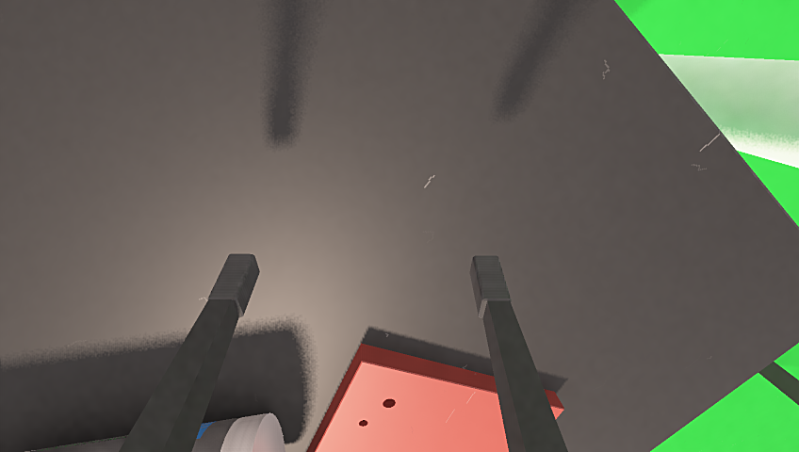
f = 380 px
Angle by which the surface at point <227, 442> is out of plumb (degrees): 5°
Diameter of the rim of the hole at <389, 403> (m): 0.007 m
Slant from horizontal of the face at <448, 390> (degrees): 0°
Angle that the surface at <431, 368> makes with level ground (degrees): 90°
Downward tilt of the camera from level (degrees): 63°
